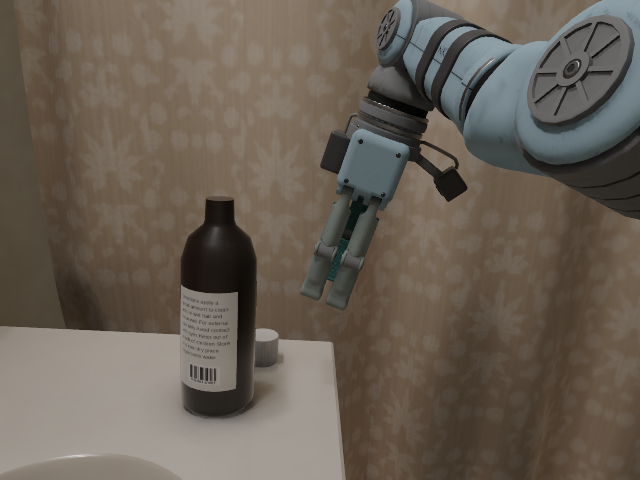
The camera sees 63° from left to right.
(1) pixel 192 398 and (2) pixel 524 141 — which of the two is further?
(1) pixel 192 398

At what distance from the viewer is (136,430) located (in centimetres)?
42.7

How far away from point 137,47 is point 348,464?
73.6 cm

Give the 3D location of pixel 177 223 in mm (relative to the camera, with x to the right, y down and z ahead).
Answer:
(-213, -25, 775)

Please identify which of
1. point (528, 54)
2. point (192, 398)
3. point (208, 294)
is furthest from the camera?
point (192, 398)

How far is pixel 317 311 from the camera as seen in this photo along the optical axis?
0.78 metres

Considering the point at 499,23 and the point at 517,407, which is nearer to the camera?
the point at 499,23

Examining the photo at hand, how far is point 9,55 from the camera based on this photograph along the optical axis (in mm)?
730

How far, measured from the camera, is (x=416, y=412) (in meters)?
0.84

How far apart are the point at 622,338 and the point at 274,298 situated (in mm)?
557

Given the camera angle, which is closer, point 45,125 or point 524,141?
point 524,141

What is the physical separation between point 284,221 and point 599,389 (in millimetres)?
600

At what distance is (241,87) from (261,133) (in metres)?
0.07

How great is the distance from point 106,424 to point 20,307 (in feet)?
1.51

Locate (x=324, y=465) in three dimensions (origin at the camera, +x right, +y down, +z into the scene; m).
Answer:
(0.003, 0.174, 0.399)

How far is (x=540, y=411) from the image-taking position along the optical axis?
85.1cm

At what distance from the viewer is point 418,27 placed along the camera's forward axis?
40.3 centimetres

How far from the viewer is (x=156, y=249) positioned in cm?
76.7

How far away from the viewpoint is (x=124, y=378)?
506 mm

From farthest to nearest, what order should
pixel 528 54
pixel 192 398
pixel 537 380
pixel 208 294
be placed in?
pixel 537 380
pixel 192 398
pixel 208 294
pixel 528 54

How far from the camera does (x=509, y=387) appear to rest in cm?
82.0

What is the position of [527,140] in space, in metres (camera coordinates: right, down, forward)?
(0.097, -0.047, 0.243)

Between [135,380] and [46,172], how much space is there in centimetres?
39.8
